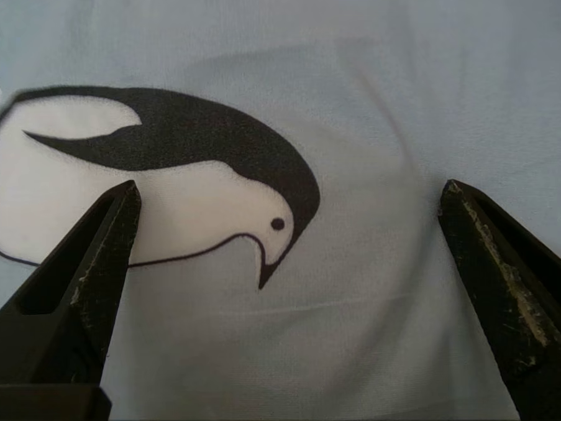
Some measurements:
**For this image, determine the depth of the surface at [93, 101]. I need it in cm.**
It's roughly 19.4 cm from the lens.

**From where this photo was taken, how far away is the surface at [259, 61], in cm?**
Approximately 20.4 cm.

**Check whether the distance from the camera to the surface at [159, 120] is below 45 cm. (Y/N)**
Y

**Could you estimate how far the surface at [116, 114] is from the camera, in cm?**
Somewhere near 19.6 cm.

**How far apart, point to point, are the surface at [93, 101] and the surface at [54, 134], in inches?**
roughly 1.0 in

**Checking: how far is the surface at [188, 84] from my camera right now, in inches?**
Its depth is about 7.9 in.

